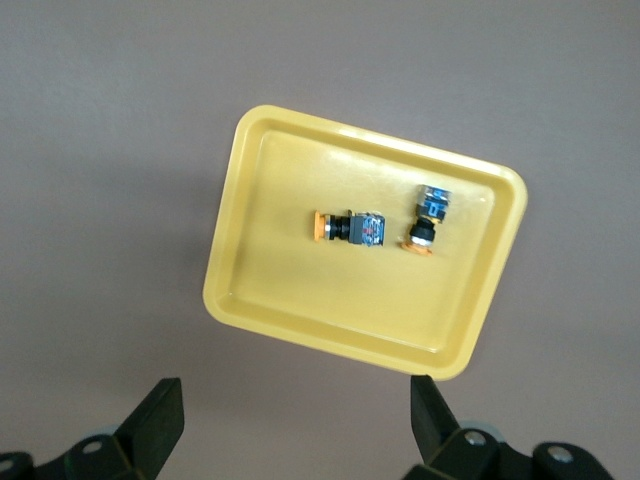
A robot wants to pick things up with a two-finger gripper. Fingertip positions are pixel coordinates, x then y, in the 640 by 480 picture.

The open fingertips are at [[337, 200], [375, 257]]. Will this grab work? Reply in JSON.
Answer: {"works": true}

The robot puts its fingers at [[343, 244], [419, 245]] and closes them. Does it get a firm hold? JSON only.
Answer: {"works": false, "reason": "blocked"}

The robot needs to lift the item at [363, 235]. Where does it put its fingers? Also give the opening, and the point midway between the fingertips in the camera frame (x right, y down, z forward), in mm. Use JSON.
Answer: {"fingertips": [[347, 249], [350, 203]], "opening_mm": 54, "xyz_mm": [32, -18, 460]}

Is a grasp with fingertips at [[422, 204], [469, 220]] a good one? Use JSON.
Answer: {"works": false, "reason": "finger_hits_object"}

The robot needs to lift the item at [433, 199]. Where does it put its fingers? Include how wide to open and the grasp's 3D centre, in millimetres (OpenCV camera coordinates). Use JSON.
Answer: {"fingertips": [[404, 213], [445, 224]], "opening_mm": 50, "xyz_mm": [119, -26, 450]}

